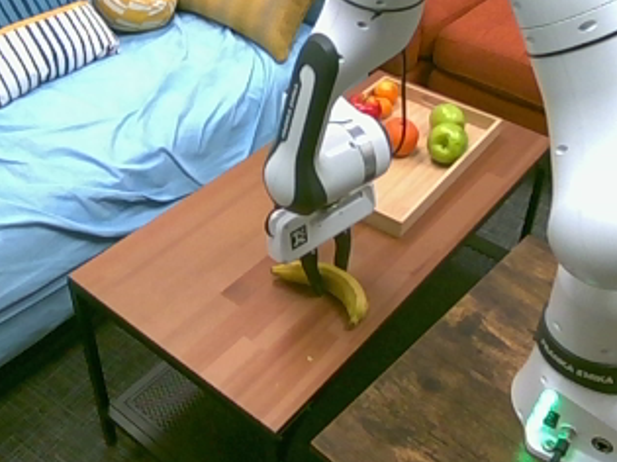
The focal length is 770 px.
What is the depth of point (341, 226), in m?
1.186
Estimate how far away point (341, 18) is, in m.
0.874
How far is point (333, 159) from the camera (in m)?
0.978
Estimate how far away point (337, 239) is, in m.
1.214
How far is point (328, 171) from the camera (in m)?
0.964
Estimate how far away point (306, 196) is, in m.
0.963
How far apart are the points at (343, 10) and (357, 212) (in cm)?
42.4
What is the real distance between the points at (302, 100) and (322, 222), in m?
0.293
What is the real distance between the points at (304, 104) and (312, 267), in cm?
35.0
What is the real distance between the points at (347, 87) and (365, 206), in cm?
36.0
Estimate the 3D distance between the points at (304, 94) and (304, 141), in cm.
6.0
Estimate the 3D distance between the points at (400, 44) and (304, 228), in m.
0.362
